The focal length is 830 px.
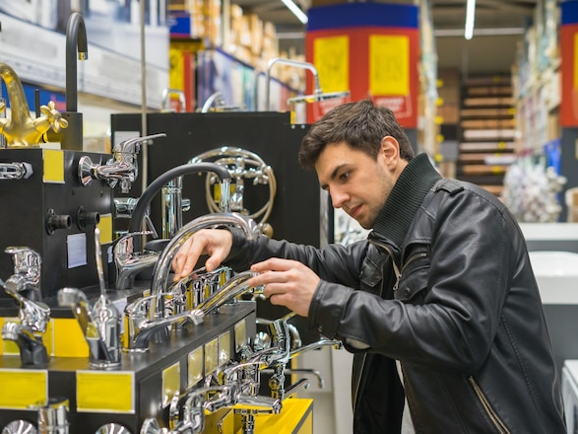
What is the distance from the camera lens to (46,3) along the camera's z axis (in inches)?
137

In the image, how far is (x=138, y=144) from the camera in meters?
1.84

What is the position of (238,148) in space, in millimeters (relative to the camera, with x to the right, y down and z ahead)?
(-189, -258, 3118)

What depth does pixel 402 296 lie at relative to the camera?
1778mm

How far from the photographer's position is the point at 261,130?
3158 millimetres

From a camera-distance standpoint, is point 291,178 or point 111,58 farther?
point 111,58

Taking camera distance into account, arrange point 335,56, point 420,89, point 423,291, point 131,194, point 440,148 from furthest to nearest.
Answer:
point 440,148 > point 420,89 > point 335,56 > point 131,194 > point 423,291

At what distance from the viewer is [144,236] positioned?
7.93 ft

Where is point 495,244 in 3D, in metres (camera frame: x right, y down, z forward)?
(0.42, 0.05, 1.67)

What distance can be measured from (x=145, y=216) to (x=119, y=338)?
637 millimetres

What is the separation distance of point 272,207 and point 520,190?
175 inches

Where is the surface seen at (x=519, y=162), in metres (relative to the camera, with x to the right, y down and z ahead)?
(3.74, -0.89, 13.46)

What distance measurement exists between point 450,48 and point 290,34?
3.71 meters

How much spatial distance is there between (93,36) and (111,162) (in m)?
2.45

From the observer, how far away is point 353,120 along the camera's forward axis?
72.1 inches

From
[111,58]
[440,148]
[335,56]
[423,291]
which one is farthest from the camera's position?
[440,148]

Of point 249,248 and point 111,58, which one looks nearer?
point 249,248

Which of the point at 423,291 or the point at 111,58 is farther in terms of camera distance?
the point at 111,58

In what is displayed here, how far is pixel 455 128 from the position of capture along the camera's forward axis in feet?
59.7

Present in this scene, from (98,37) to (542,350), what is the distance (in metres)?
3.02

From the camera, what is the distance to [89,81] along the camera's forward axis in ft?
13.0

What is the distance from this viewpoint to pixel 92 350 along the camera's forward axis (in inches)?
53.7

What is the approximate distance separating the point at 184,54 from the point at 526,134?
840 cm
